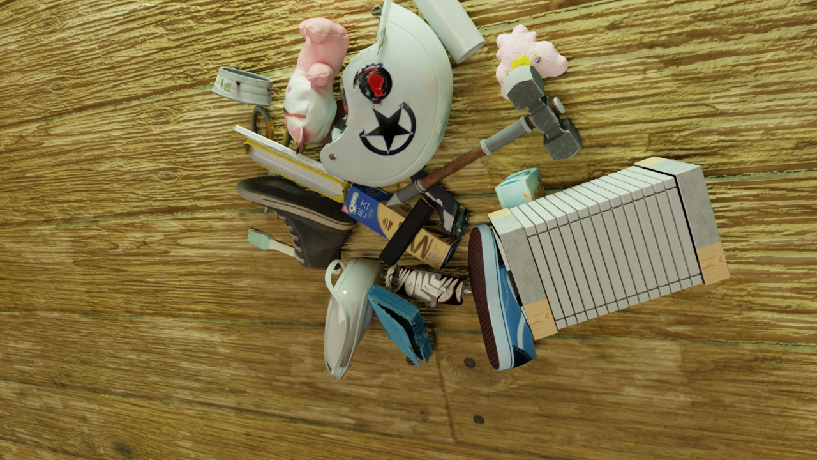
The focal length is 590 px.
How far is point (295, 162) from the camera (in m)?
1.00
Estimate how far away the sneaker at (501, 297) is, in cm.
96.3
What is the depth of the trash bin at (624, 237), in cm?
77.4
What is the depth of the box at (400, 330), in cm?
99.9
